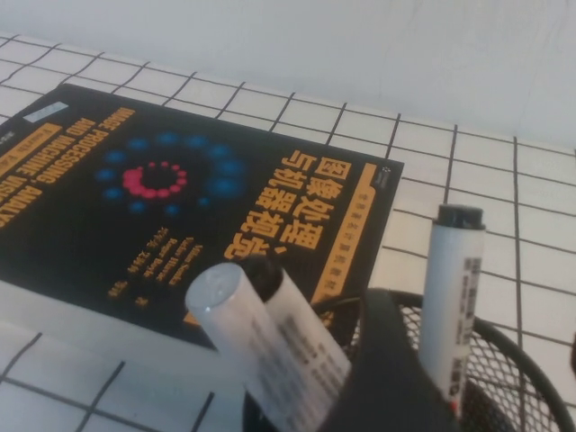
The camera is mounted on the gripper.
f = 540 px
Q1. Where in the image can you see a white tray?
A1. This photo doesn't show any white tray.

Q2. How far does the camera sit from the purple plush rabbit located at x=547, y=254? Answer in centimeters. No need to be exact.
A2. I don't see the purple plush rabbit anywhere in the frame.

Q3. Can you see a black cap? Yes or no?
A3. Yes.

